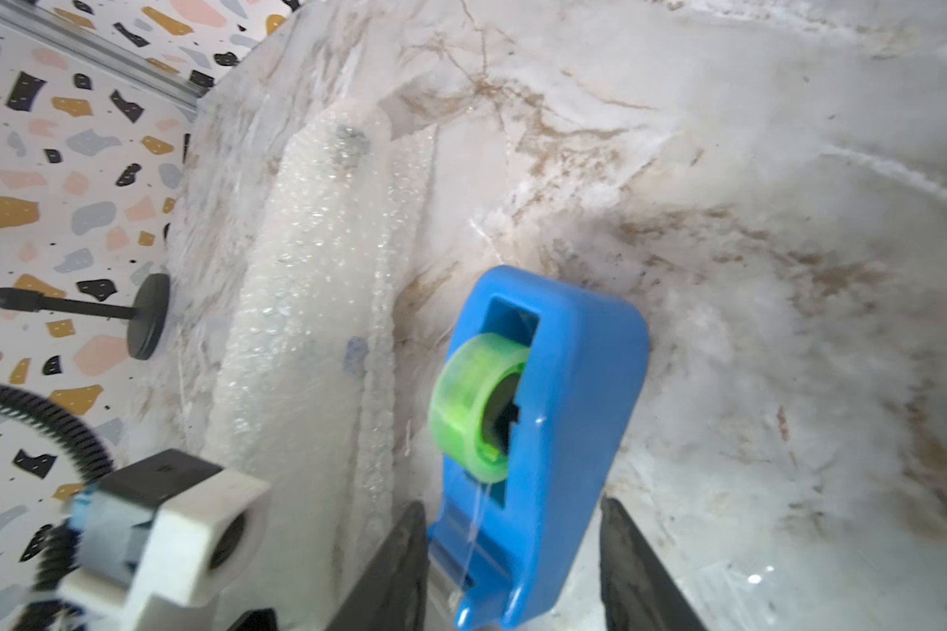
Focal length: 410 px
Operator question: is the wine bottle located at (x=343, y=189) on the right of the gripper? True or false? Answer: false
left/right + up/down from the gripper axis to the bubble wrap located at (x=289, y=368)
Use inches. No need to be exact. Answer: left 5, then down 2
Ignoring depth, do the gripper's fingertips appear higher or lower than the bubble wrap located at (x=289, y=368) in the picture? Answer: lower
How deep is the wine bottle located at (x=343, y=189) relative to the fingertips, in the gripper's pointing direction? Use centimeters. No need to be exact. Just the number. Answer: 17
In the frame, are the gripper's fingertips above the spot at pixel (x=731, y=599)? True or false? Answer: true
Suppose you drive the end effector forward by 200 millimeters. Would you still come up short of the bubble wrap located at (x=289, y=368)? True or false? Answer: false
